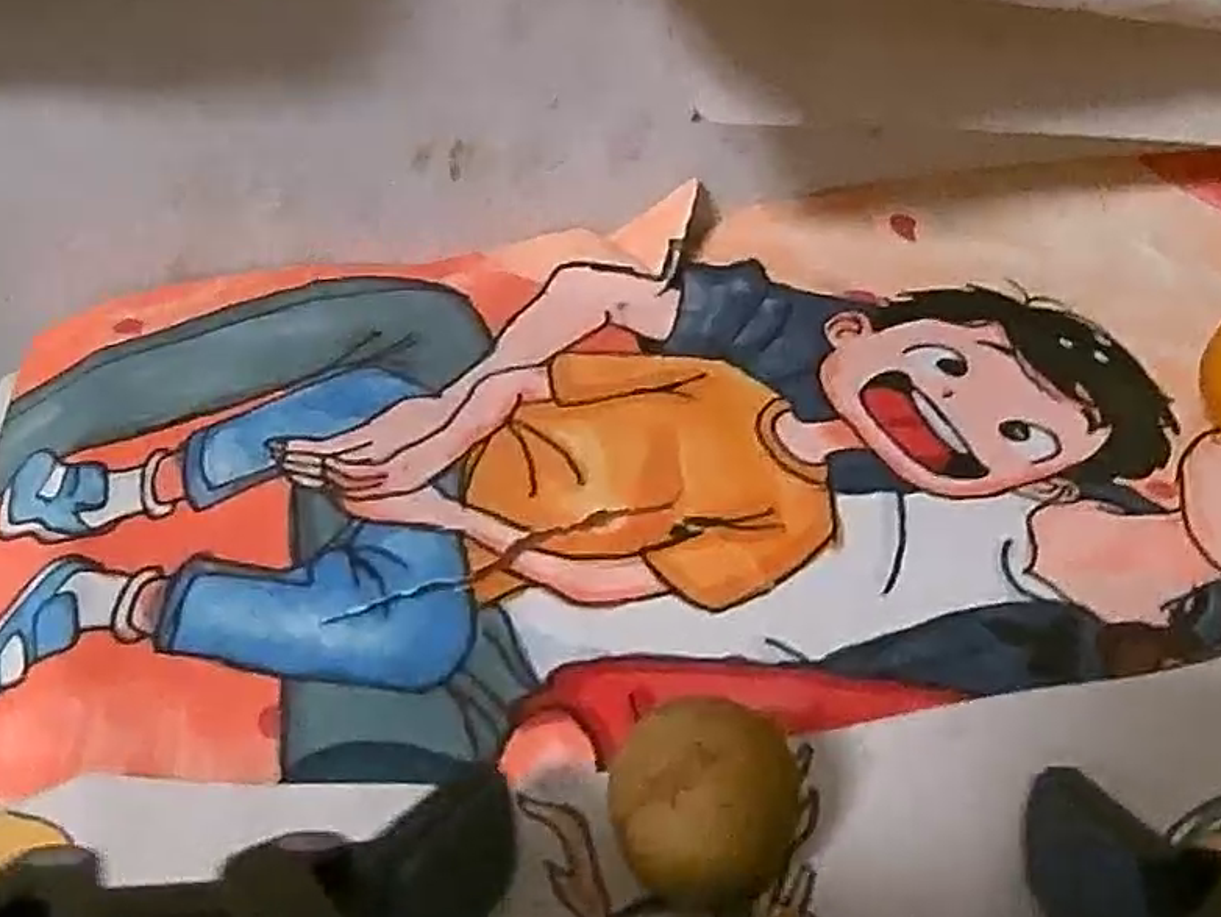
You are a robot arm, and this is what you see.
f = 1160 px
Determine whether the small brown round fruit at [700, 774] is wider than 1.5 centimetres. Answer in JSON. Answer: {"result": true}
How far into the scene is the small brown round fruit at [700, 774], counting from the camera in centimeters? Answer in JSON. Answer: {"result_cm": 14.8}
